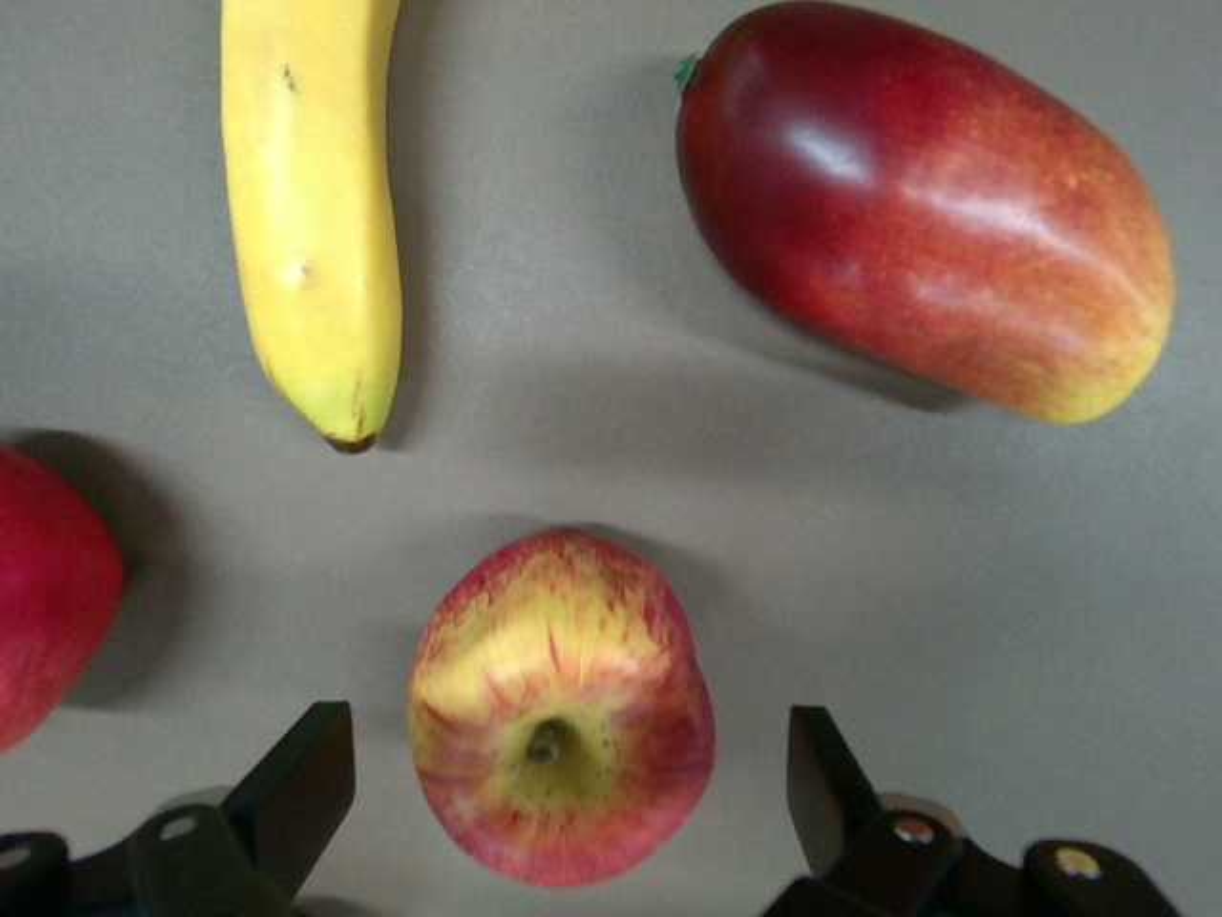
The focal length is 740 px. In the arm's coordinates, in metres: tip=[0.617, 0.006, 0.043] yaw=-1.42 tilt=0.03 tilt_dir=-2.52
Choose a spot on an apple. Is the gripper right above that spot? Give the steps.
Apple: pixel (564, 705)
Going straight down, the gripper lands at: (570, 746)
Offset right in the image ≈ -0.001 m
Offset up in the image ≈ 0.016 m
Image right, in the arm's axes = (cos(yaw), sin(yaw)) = (cos(-1.42), sin(-1.42)) = (0.150, -0.989)
Image up, in the arm's axes = (-sin(yaw), cos(yaw)) = (0.989, 0.150)
Move = offset right · image right + offset up · image up = -0.001 · (0.150, -0.989) + 0.016 · (0.989, 0.150) = (0.016, 0.003) m
Target = tip + move = (0.617, 0.006) + (0.016, 0.003) = (0.633, 0.009) m
Distance to move = √(0.016² + 0.003²) = 0.016 m
Lined up (within 0.02 m)? 0.016 < 0.02, so yes
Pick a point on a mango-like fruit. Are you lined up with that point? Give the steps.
Mango-like fruit: pixel (930, 203)
Going straight down, the gripper lands at: (570, 746)
Offset right in the image ≈ 0.073 m
Offset up in the image ≈ 0.112 m
Image right, in the arm's axes = (cos(yaw), sin(yaw)) = (cos(-1.42), sin(-1.42)) = (0.150, -0.989)
Image up, in the arm's axes = (-sin(yaw), cos(yaw)) = (0.989, 0.150)
Move = offset right · image right + offset up · image up = 0.073 · (0.150, -0.989) + 0.112 · (0.989, 0.150) = (0.122, -0.055) m
Target = tip + move = (0.617, 0.006) + (0.122, -0.055) = (0.739, -0.049) m
Distance to move = √(0.122² + (-0.055)²) = 0.134 m
Lined up (within 0.02 m)? 0.134 ≥ 0.02, so no
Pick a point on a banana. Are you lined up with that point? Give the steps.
Banana: pixel (310, 201)
Going straight down, the gripper lands at: (570, 746)
Offset right in the image ≈ -0.053 m
Offset up in the image ≈ 0.120 m
Image right, in the arm's axes = (cos(yaw), sin(yaw)) = (cos(-1.42), sin(-1.42)) = (0.150, -0.989)
Image up, in the arm's axes = (-sin(yaw), cos(yaw)) = (0.989, 0.150)
Move = offset right · image right + offset up · image up = -0.053 · (0.150, -0.989) + 0.120 · (0.989, 0.150) = (0.111, 0.070) m
Target = tip + move = (0.617, 0.006) + (0.111, 0.070) = (0.728, 0.076) m
Distance to move = √(0.111² + 0.070²) = 0.131 m
Lined up (within 0.02 m)? 0.131 ≥ 0.02, so no
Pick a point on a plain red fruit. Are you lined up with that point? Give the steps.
Plain red fruit: pixel (48, 591)
Going straight down, the gripper lands at: (570, 746)
Offset right in the image ≈ -0.116 m
Offset up in the image ≈ 0.037 m
Image right, in the arm's axes = (cos(yaw), sin(yaw)) = (cos(-1.42), sin(-1.42)) = (0.150, -0.989)
Image up, in the arm's axes = (-sin(yaw), cos(yaw)) = (0.989, 0.150)
Move = offset right · image right + offset up · image up = -0.116 · (0.150, -0.989) + 0.037 · (0.989, 0.150) = (0.019, 0.120) m
Target = tip + move = (0.617, 0.006) + (0.019, 0.120) = (0.636, 0.126) m
Distance to move = √(0.019² + 0.120²) = 0.121 m
Lined up (within 0.02 m)? 0.121 ≥ 0.02, so no
